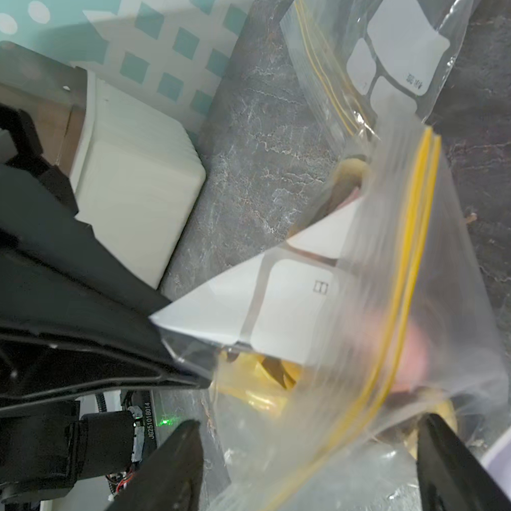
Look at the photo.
<question>the ziploc bag located at [375, 20] relative to the jaws, all three axes please
Report lengths in metres.</question>
<answer>0.037 m right, 0.111 m up, 0.158 m forward.</answer>
